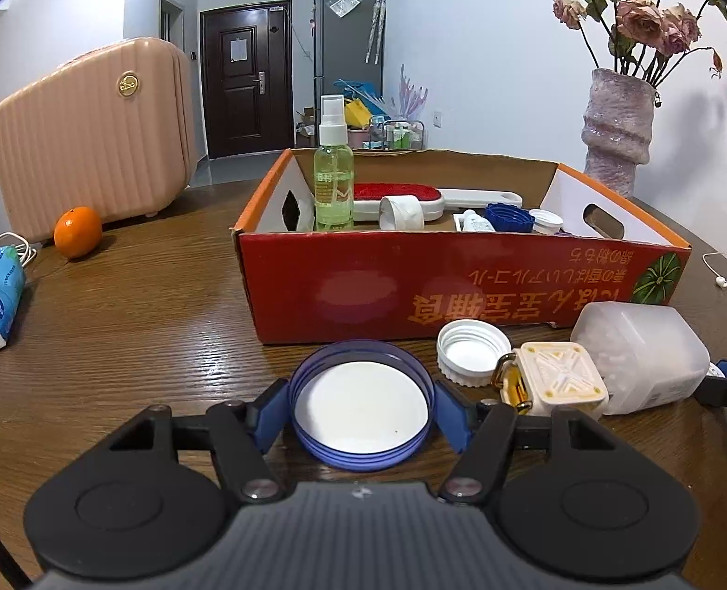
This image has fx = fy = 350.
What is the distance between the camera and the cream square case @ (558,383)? 13.0 centimeters
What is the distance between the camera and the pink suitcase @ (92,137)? 28.2 centimeters
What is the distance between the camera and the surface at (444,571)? 3.8 centimeters
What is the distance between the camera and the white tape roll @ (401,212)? 26.9 centimeters
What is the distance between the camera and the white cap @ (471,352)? 17.6 centimeters
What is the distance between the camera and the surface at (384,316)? 18.8 centimeters
